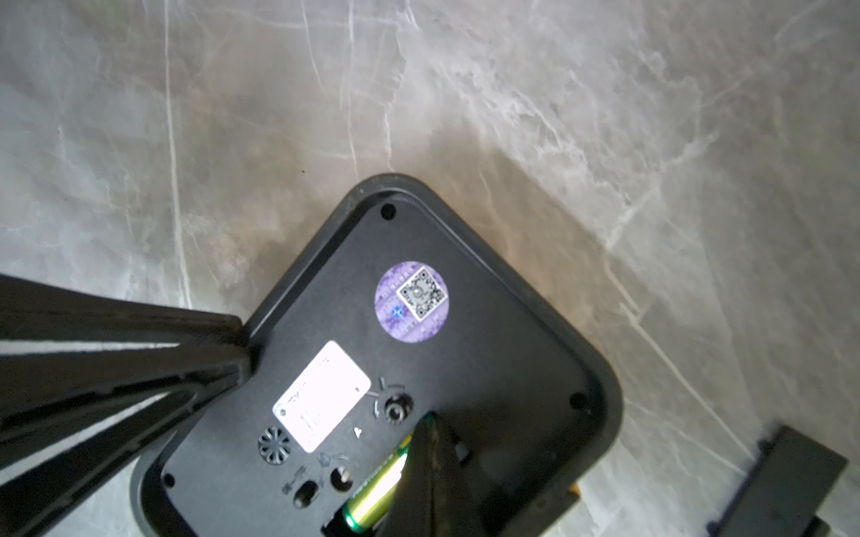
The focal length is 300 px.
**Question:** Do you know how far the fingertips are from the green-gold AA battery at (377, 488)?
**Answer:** Estimated at 24 mm.

